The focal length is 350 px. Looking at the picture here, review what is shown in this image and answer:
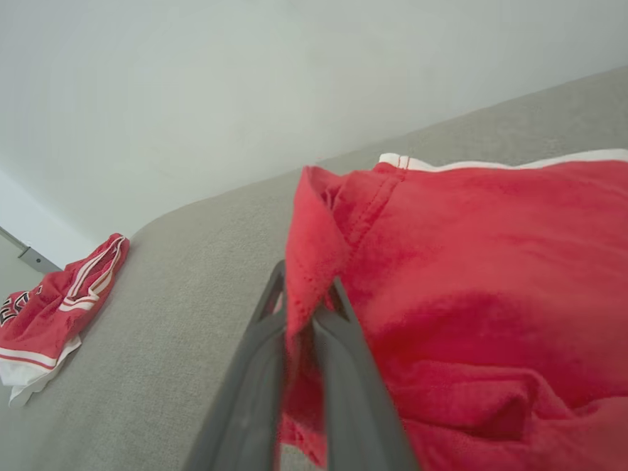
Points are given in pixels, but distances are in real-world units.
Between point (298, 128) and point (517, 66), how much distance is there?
0.32 m

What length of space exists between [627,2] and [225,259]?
1.680 feet

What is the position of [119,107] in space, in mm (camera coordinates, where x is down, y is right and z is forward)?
(-247, -376, 687)

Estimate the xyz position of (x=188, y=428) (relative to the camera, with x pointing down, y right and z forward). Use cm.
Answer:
(13.7, -8.9, 23.7)

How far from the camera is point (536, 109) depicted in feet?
0.98

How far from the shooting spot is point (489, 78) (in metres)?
0.46

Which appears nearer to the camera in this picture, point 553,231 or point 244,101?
point 553,231

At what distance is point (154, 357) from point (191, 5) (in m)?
0.49

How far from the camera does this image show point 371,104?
53.1cm

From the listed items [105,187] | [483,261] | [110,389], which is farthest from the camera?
[105,187]

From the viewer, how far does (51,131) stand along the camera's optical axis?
79.2cm

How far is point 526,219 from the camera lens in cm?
16.2

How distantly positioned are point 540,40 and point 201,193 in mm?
637

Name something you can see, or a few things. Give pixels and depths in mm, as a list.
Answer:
- shorts (499, 275): 139 mm
- jersey (53, 310): 460 mm

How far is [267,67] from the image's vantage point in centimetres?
54.6

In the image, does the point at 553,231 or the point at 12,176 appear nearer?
the point at 553,231

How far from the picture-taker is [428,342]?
0.438 feet

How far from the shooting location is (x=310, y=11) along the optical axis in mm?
477
